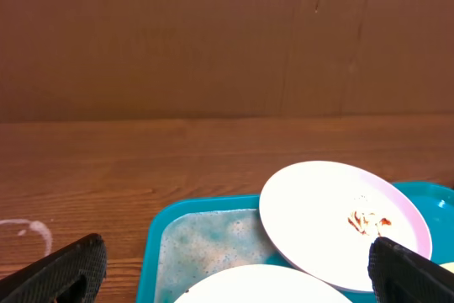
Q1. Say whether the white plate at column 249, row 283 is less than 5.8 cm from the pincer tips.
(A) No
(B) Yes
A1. (A)

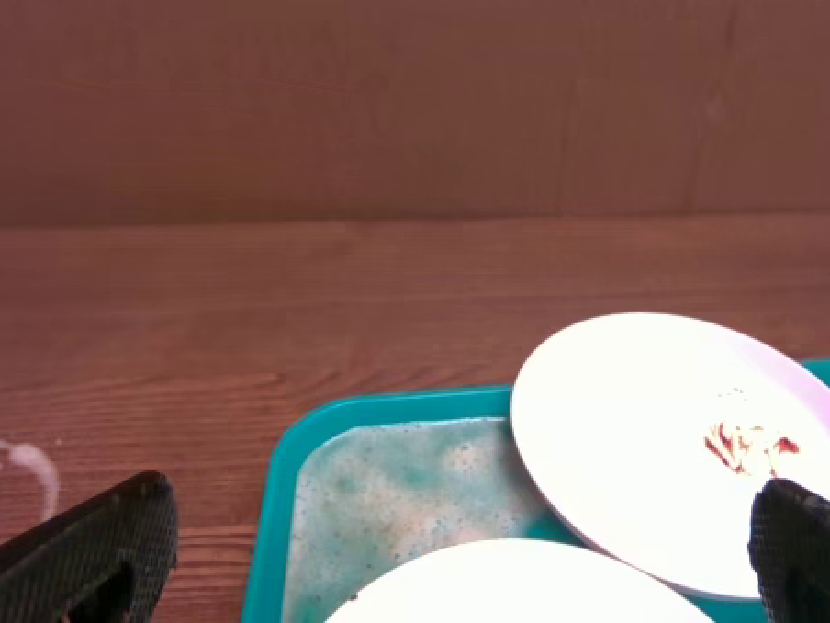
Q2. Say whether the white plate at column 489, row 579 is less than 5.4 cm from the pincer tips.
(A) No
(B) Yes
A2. (A)

